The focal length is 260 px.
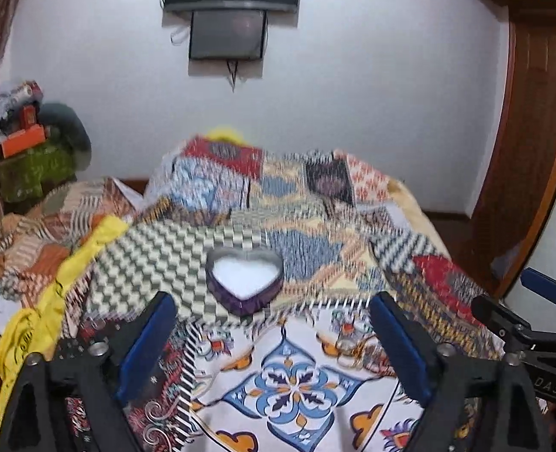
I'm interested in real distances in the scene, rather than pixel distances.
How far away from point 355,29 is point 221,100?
2.954ft

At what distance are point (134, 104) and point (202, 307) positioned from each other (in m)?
1.47

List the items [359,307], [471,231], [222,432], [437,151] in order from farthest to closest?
[471,231], [437,151], [359,307], [222,432]

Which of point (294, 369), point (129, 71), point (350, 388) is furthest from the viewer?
point (129, 71)

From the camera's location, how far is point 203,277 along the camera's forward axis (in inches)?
13.29

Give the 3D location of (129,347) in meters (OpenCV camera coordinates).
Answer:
(-0.047, 0.039, 0.067)

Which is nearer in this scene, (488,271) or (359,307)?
(359,307)

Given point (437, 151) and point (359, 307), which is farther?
point (437, 151)

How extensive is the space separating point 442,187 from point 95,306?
2.22m

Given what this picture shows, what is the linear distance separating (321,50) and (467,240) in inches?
68.88

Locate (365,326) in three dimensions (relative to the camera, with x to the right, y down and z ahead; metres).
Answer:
(0.093, 0.107, 0.256)

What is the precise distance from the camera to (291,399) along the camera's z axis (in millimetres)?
170

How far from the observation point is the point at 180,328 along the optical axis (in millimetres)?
250

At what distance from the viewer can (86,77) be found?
1.09 metres

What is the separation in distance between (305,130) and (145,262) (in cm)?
136.4

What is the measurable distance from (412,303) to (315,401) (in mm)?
204

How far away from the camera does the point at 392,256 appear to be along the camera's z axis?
0.41 metres

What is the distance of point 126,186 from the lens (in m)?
0.91

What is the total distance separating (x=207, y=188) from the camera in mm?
622

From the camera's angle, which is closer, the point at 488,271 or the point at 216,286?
the point at 216,286

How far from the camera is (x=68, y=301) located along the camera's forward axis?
11.76 inches

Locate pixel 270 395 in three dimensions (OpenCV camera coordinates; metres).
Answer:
(-0.005, 0.132, 0.175)

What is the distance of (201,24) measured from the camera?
103.1cm
